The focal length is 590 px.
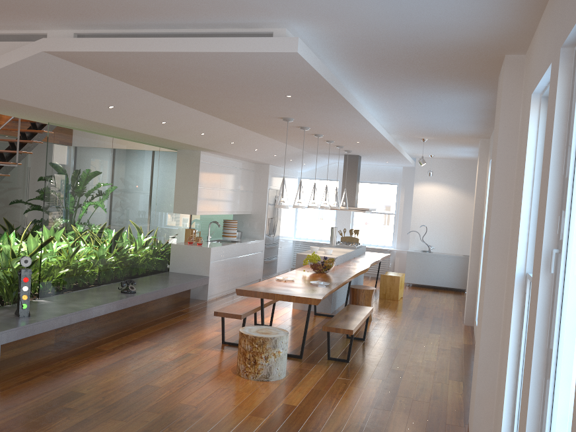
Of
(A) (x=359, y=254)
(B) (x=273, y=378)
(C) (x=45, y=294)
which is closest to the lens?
(B) (x=273, y=378)

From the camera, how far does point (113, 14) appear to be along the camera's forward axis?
3637mm

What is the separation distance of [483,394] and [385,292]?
637 cm

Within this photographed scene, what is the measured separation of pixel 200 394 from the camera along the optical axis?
4.78 m

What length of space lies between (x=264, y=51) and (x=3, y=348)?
3726 mm

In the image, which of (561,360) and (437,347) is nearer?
(561,360)

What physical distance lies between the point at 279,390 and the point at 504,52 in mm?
3204

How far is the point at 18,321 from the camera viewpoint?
5.27 meters

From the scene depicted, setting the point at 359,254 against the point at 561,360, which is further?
the point at 359,254

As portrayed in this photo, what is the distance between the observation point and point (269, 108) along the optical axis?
19.1 ft

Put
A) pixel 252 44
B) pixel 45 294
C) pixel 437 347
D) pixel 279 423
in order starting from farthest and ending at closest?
pixel 437 347 > pixel 45 294 > pixel 279 423 > pixel 252 44

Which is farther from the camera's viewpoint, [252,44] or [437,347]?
[437,347]

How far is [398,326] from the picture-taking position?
26.4 ft

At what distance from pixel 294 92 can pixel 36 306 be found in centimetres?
343

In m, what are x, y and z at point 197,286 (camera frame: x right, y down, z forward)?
(-1.32, 1.02, 8.53)

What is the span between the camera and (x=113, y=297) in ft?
22.0

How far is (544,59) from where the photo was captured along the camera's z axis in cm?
280

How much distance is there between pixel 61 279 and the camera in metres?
6.64

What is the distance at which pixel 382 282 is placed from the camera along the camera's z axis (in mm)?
10284

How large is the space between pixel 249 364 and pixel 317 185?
8.84 m

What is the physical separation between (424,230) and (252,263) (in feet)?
13.0

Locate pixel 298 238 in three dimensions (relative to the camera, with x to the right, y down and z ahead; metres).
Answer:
(0.26, 0.52, 13.88)

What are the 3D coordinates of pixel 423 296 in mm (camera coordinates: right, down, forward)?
(2515, 1506, 10878)
